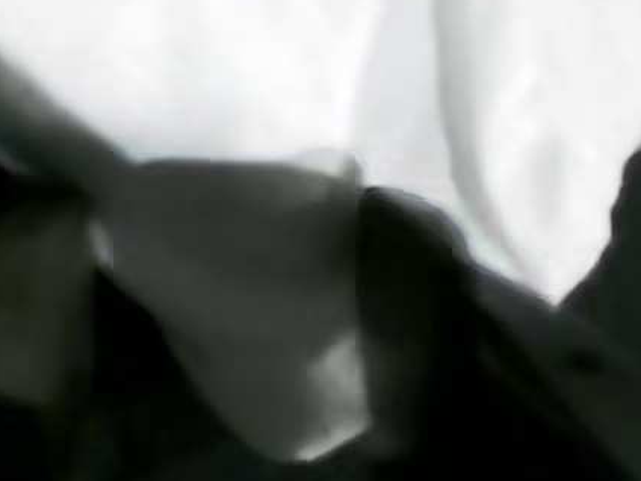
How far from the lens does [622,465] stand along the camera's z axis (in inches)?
2.63

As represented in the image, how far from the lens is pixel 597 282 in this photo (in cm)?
25.4

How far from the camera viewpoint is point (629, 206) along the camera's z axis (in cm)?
24.7

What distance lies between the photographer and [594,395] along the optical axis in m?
0.074

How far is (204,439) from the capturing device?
16.3cm
